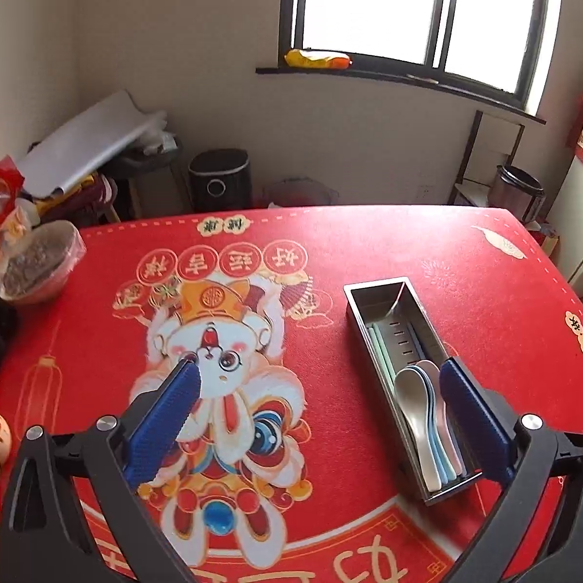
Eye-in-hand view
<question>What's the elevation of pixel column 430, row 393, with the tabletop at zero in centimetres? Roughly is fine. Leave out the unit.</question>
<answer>3</answer>
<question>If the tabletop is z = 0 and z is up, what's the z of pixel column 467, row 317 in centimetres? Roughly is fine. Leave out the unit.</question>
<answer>0</answer>
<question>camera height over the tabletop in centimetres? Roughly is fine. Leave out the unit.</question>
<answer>33</answer>
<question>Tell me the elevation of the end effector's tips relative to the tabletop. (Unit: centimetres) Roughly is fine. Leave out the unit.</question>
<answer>21</answer>
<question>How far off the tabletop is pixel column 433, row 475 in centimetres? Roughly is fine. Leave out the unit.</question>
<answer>2</answer>
